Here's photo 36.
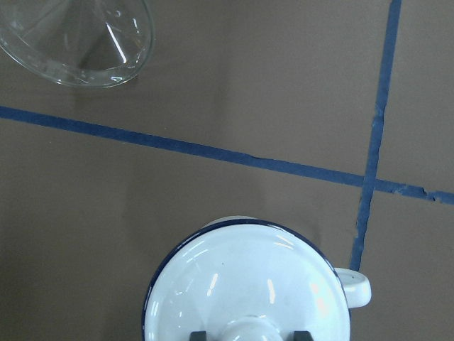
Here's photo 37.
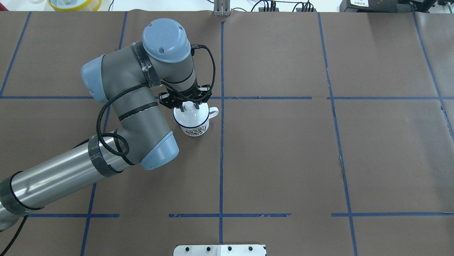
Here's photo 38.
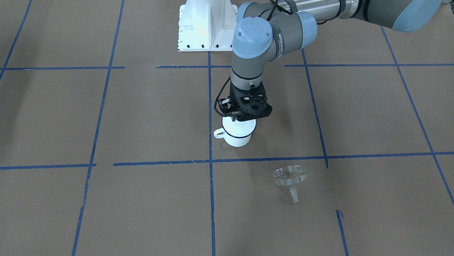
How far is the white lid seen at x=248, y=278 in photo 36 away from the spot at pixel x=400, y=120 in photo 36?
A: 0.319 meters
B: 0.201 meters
B
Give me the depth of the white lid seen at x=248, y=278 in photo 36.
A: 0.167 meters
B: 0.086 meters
A
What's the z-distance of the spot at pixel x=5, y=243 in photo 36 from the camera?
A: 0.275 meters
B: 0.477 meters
A
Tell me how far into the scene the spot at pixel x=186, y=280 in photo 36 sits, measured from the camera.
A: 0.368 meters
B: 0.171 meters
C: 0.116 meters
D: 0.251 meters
B
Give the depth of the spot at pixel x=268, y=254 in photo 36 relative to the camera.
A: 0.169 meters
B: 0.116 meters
A
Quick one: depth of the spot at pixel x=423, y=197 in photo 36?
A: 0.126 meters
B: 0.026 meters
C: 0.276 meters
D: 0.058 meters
C
